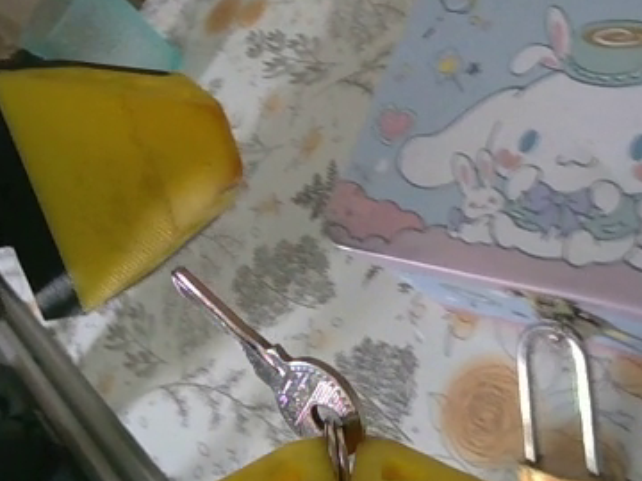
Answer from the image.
Q: Is point x=200, y=373 at a shallower depth than point x=405, y=328?
A: No
Q: Guess how far point x=469, y=118 is from the lens. Don't use digits.
A: Twenty-three centimetres
Q: Estimate the camera's range to point x=364, y=129. Don't use digits.
A: Twenty-six centimetres
Q: Give an estimate of the distance between point x=364, y=129 and point x=469, y=118. Don't use digits.
A: Five centimetres
Q: Give the depth of point x=528, y=32 relative to the camera. Don't use digits.
A: Twenty-three centimetres
